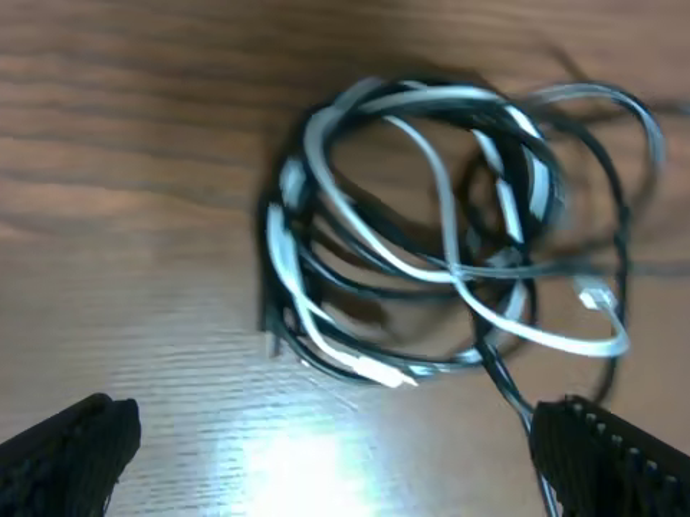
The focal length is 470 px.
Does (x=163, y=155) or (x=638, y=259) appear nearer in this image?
(x=163, y=155)

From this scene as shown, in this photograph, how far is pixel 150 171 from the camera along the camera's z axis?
187mm

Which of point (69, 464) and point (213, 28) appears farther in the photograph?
point (213, 28)

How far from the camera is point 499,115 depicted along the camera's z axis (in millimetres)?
194

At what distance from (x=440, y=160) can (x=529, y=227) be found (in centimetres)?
4.9

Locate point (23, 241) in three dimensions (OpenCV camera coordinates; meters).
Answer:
(-0.127, -0.007, 0.180)

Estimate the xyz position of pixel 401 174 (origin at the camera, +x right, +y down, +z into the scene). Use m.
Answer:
(0.025, -0.037, 0.207)

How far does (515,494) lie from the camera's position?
0.749 feet

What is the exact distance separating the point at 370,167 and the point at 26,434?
16.0 centimetres

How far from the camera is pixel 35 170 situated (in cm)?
17.9

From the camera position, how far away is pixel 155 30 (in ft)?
0.60

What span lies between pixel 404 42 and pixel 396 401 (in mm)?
160

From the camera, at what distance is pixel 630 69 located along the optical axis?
224 millimetres

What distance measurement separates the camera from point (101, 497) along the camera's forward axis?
0.306 ft

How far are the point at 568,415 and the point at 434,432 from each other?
5.21 inches

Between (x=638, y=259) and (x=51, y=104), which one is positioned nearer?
(x=51, y=104)

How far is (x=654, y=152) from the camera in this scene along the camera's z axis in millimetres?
229
